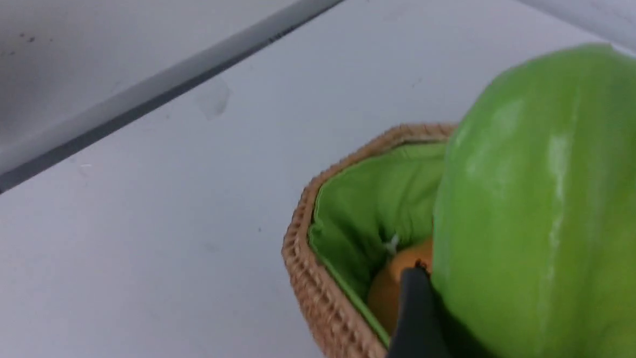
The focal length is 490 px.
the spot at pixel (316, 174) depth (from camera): 535 millimetres
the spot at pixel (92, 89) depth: 792 millimetres
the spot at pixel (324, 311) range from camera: 274 millimetres
